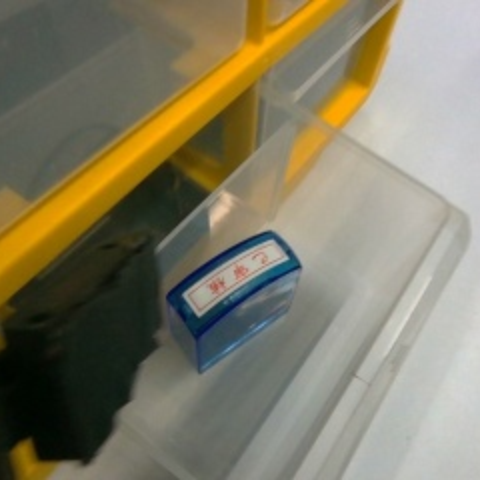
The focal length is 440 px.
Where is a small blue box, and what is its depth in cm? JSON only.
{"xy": [233, 297], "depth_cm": 14.5}
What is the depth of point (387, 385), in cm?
12.4
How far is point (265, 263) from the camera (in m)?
0.152
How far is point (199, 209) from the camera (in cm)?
13.9
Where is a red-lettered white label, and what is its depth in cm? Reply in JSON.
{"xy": [265, 255], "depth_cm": 15.4}
